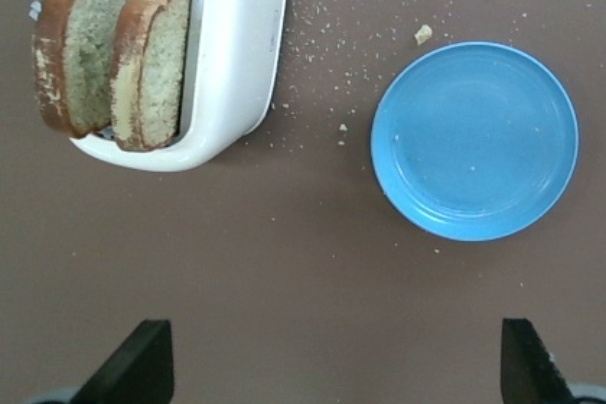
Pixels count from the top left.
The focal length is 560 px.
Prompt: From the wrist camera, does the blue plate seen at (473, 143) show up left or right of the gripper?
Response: Right.

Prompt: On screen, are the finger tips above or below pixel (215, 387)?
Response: Above.

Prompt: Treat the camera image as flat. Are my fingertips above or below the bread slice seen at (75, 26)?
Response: Below.

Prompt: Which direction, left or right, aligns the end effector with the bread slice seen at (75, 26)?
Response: Left.

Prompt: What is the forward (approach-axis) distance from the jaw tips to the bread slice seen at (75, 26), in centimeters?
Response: 18.1 centimeters.

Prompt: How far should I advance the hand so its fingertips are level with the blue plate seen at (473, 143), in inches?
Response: 15.6 inches.

